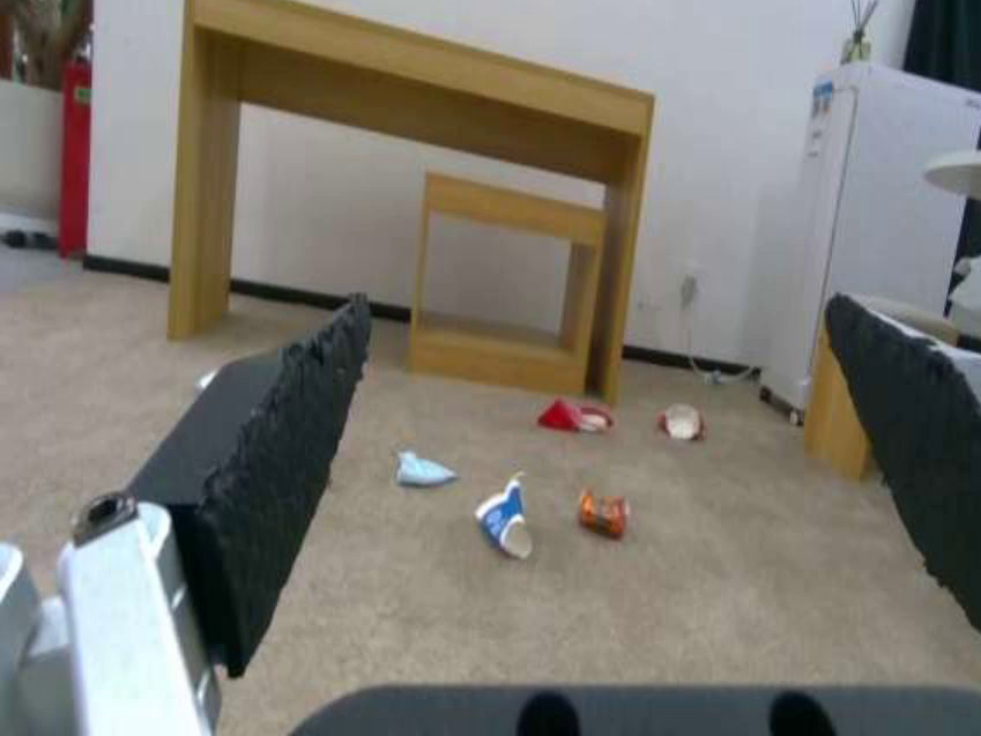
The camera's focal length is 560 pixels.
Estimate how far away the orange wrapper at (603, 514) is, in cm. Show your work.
True size ≈ 9.2 cm
Edges: (579, 510), (626, 519)
Size in pixels = √((626 − 579)² + (519 − 510)²) = 48 px
Distance from the camera = focal length × true size ÷ size in pixels = 560 × 9.2 ÷ 48 = 107.3 cm
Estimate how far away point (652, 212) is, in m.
2.44
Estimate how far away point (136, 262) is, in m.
2.04
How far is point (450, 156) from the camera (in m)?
2.24
